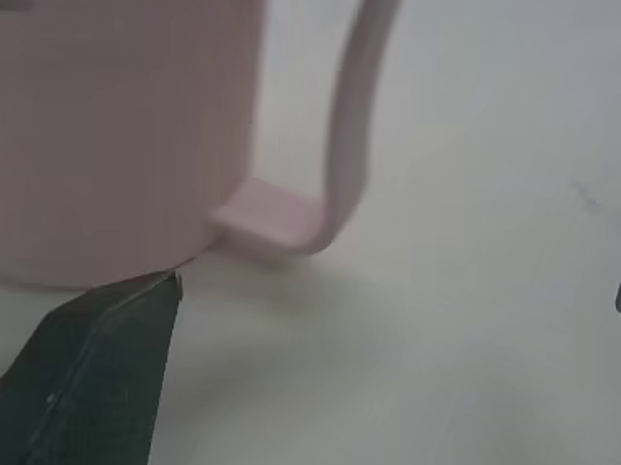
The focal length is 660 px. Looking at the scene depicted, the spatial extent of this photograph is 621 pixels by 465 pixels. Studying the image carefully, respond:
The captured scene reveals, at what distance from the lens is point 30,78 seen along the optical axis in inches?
4.15

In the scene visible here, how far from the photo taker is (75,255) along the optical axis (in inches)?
5.26

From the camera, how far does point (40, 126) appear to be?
112 millimetres

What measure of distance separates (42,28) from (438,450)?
101 mm

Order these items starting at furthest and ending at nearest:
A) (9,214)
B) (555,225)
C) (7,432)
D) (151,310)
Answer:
(555,225) > (9,214) > (151,310) > (7,432)

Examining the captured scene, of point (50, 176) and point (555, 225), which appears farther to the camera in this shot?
point (555, 225)

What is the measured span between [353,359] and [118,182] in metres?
0.06

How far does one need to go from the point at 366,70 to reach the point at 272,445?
0.237 feet

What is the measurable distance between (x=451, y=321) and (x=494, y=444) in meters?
0.03

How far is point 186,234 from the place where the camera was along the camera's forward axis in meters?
0.14

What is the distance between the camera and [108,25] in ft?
0.34

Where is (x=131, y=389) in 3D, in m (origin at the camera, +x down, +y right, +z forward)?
(0.019, -0.022, 0.081)

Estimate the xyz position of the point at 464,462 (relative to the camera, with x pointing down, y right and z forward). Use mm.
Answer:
(45, 30, 124)

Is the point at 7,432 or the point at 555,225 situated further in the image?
the point at 555,225

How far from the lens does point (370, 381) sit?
0.14 metres

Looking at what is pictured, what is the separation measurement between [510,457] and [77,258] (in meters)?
0.10

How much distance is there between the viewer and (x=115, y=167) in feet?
0.40

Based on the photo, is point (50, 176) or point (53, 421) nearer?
point (53, 421)

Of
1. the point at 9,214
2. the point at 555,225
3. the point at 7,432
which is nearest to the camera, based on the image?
the point at 7,432

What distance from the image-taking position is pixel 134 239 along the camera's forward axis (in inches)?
5.29

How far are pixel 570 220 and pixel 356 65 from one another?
0.10 metres

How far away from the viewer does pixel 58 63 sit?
0.10m

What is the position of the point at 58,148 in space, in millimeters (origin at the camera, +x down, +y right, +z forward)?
(-14, -43, 116)
